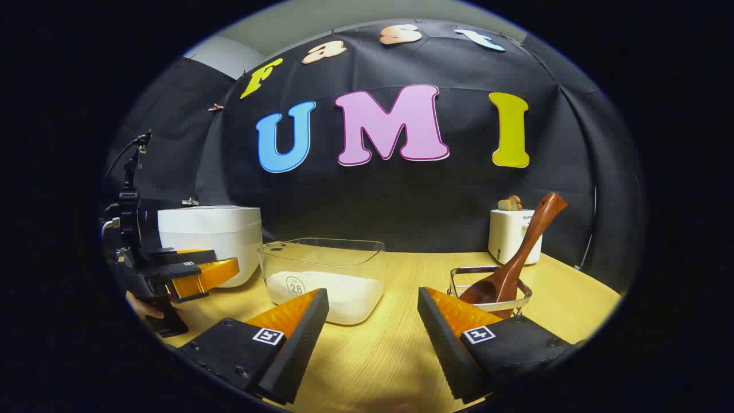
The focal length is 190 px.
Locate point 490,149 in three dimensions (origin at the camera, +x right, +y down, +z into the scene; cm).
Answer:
(38.2, -22.3, 45.6)

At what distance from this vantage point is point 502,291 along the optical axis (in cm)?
12.7

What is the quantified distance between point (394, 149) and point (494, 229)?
42.6 centimetres

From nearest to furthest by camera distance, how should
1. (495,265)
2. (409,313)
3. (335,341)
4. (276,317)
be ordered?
(276,317), (335,341), (409,313), (495,265)

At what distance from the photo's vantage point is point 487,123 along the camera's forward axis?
429mm

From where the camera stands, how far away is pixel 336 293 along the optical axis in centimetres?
21.1

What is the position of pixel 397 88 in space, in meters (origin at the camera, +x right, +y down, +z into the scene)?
(0.095, -0.480, 0.489)

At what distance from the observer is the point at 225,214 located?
0.911 feet

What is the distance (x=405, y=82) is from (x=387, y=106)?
0.140 metres

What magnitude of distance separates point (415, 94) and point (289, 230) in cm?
77.3

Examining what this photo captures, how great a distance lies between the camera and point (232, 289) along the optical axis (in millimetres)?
296

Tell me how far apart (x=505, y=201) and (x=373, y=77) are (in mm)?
653

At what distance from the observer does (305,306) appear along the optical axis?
0.351 ft

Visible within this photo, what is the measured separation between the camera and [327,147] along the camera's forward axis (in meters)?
0.597

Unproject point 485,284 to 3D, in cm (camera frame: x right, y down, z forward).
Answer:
(12.6, 9.0, 15.6)

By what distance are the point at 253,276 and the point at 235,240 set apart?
0.535ft

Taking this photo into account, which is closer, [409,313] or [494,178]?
[409,313]

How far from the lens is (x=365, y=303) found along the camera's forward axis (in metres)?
0.228

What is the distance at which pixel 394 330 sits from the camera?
0.684ft

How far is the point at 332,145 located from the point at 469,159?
1.507 feet

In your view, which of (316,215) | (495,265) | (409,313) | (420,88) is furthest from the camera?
(316,215)

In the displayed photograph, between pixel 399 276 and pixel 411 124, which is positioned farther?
pixel 411 124

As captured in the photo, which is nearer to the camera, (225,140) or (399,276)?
(399,276)
